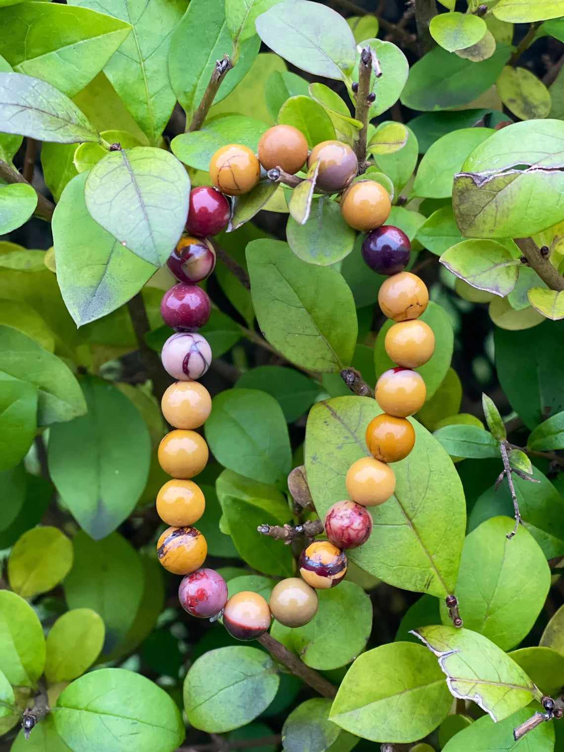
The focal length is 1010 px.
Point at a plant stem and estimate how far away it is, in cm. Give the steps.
Pixel: (298, 666)
Opposite edges: (259, 637), (334, 696)
Apparent span = √((334 − 259)² + (696 − 637)²) = 95 px
Physical span ≈ 1.6 cm
Depth = focal length × physical span / apparent span = 1010 × 1.6 / 95 = 17.0 cm
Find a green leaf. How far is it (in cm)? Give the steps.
Pixel: (403, 515)
Opposite edges: (317, 402), (454, 583)
Apparent span = √((454 − 317)² + (583 − 402)²) = 227 px
Physical span ≈ 3.7 cm
Depth = focal length × physical span / apparent span = 1010 × 3.7 / 227 = 16.5 cm
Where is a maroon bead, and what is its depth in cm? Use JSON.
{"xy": [387, 250], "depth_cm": 16.0}
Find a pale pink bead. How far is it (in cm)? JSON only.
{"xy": [186, 355], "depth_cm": 16.4}
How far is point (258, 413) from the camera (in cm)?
19.2
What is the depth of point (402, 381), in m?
0.161
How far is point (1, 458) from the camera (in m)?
0.181
